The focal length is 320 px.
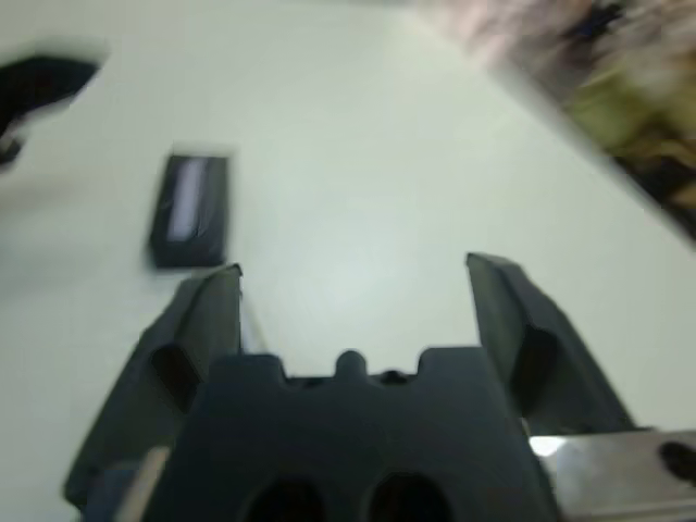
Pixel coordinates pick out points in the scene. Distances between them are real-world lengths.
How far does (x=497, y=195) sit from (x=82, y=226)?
42.2cm

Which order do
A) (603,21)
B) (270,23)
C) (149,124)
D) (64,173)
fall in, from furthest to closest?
1. (603,21)
2. (270,23)
3. (149,124)
4. (64,173)

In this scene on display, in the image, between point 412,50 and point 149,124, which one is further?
point 412,50

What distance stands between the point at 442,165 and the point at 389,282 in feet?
0.671

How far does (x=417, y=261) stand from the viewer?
0.311m

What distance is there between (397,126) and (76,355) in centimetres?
41.6

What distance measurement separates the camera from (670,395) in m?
0.288

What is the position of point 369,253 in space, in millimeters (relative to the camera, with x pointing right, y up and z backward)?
(9, 24, -302)

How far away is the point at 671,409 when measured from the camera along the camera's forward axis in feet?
0.918

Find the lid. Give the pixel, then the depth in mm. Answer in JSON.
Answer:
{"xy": [191, 208], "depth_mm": 253}

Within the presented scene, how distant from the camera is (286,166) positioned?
344 mm

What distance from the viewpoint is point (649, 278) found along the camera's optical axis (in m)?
0.379

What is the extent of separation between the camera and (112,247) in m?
0.247

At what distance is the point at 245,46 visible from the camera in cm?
46.1

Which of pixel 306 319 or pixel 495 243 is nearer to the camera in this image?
pixel 306 319

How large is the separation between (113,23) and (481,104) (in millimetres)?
549

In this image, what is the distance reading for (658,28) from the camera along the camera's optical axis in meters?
1.764

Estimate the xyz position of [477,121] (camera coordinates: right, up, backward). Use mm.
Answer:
(183, 243, -497)
